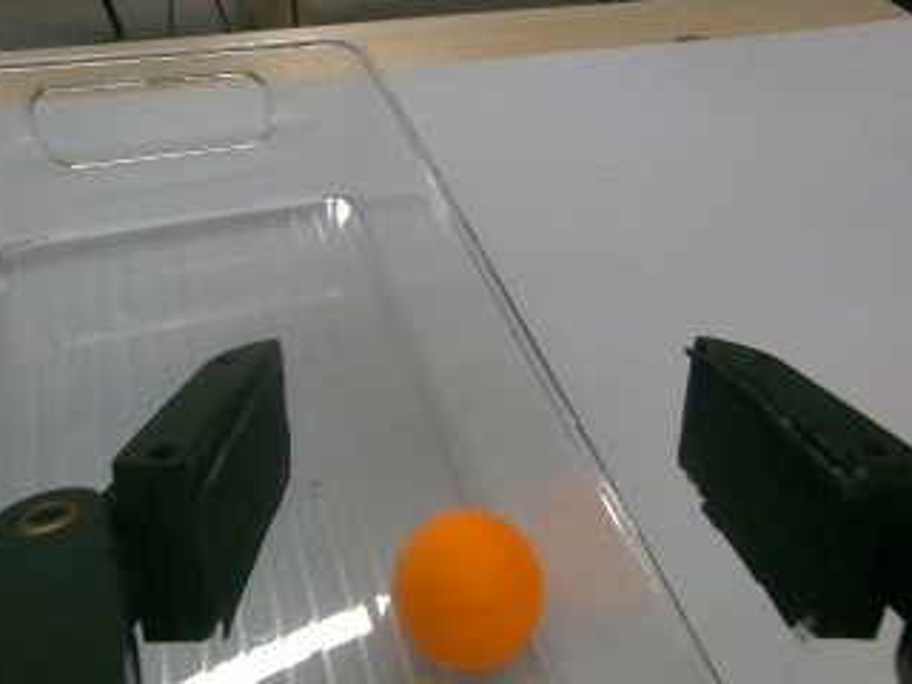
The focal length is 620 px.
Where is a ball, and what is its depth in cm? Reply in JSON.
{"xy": [465, 588], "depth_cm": 14.8}
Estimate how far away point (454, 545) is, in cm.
15.3
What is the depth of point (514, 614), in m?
0.150
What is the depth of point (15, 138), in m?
0.222
